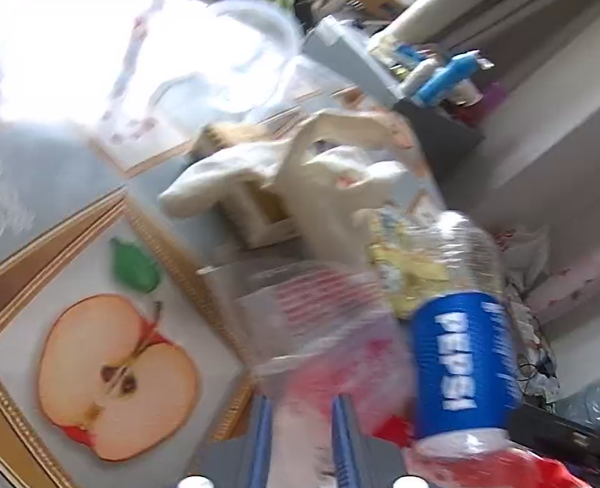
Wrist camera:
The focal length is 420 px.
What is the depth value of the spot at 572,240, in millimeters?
Roughly 1481 millimeters.
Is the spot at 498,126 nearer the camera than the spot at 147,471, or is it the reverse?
Closer: the spot at 147,471
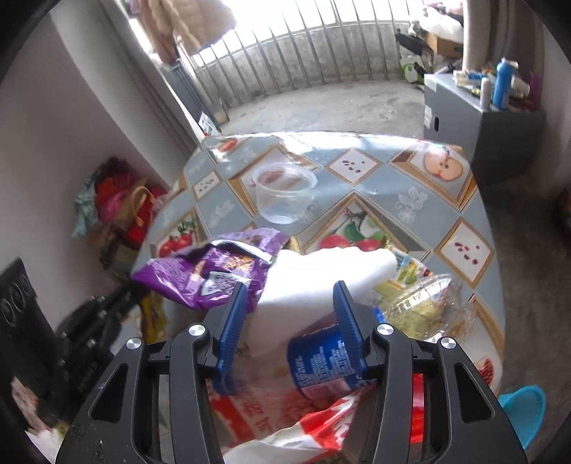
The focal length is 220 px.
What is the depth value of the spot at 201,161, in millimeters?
Roughly 450 millimeters.
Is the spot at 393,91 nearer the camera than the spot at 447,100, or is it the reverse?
Closer: the spot at 447,100
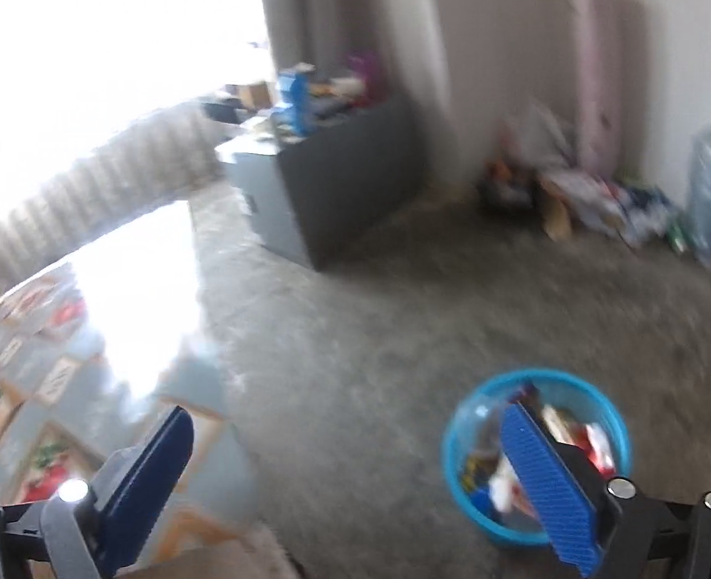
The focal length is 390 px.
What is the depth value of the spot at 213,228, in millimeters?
Roughly 1680 millimeters.
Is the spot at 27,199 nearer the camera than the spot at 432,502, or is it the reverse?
Closer: the spot at 432,502
